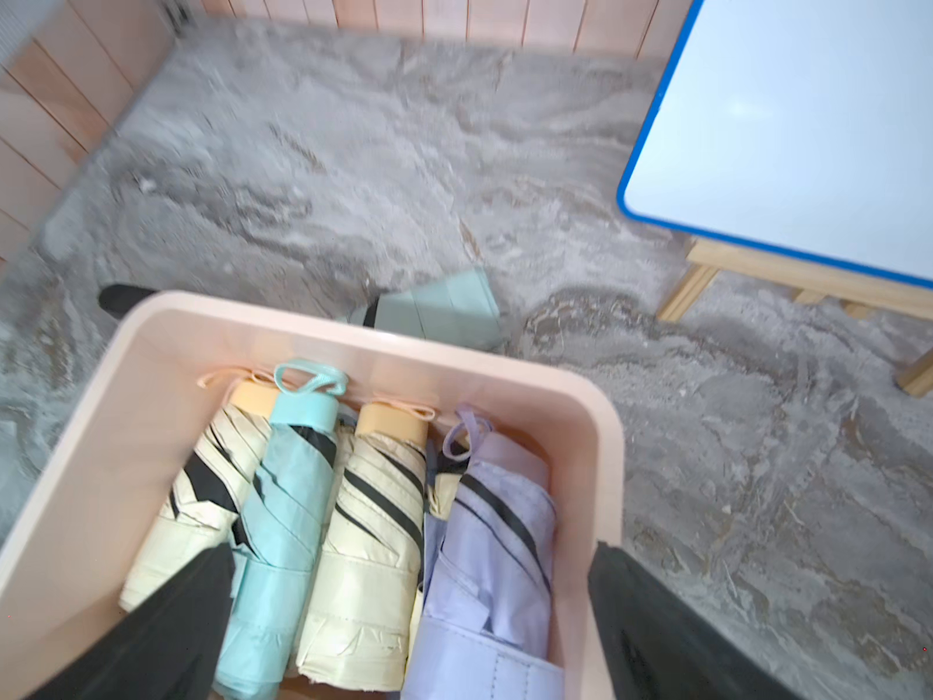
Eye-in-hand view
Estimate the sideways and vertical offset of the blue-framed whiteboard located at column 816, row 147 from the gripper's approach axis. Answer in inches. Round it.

right: 10 in, then up: 3 in

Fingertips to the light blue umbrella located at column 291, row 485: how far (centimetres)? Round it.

17 cm

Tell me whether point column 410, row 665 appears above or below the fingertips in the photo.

below

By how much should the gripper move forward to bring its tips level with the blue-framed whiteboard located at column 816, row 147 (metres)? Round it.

0.21 m

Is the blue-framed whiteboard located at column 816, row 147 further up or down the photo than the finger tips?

up

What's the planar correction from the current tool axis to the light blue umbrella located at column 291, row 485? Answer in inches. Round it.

left: 3 in, then down: 4 in

